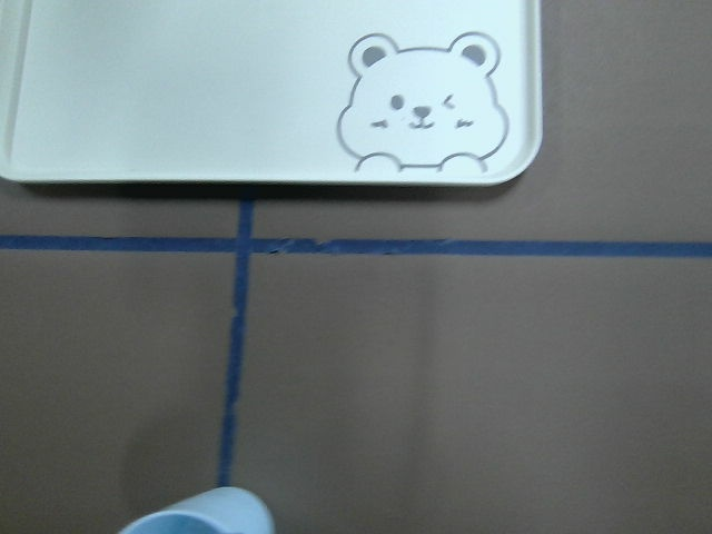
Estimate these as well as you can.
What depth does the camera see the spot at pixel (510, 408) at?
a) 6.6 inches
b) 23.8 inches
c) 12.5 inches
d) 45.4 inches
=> c) 12.5 inches
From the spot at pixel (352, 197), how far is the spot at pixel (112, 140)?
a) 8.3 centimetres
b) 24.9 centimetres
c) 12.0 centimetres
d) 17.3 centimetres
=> d) 17.3 centimetres
